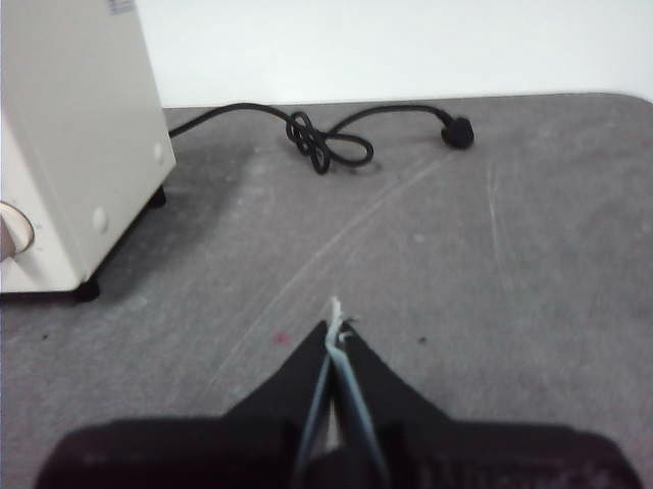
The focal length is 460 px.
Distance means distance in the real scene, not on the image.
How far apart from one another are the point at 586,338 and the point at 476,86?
537 millimetres

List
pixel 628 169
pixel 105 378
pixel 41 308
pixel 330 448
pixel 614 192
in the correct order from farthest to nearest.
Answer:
pixel 628 169 > pixel 614 192 > pixel 41 308 > pixel 105 378 > pixel 330 448

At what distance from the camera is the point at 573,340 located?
28.2 cm

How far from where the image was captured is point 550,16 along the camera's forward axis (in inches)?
25.78

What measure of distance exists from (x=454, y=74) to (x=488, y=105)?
76 mm

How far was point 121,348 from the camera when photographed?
0.29 meters

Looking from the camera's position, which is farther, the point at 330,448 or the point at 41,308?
the point at 41,308

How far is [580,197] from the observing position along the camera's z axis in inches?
17.04

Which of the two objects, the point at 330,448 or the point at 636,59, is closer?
the point at 330,448

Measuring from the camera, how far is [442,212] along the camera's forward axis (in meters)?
0.42

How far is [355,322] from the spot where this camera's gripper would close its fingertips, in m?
0.17

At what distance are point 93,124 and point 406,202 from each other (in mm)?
270

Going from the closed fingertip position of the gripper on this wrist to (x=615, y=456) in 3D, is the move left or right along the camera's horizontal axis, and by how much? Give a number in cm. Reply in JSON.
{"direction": "right", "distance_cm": 3.3}

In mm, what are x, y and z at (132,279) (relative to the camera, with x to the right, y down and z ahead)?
(-156, 28, 357)

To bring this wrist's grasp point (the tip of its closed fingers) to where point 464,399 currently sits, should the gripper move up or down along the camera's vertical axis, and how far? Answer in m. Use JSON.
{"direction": "down", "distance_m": 0.059}

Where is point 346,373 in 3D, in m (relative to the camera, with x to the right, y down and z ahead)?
(0.003, 0.028, 0.100)

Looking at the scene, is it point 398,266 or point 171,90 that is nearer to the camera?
point 398,266

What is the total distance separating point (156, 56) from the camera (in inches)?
28.28

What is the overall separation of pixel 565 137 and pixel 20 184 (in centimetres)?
55.4

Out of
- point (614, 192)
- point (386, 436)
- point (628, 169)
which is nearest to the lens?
point (386, 436)

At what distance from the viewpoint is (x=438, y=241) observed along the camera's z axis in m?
0.38

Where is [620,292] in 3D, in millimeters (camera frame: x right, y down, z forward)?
(196, 34, 317)

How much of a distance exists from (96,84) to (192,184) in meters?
0.18

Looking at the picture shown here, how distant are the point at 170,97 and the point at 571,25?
618 mm

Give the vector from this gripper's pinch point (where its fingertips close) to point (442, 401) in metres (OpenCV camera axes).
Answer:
(0.058, 0.060, 0.115)

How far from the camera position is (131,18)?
0.38 m

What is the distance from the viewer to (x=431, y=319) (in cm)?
30.3
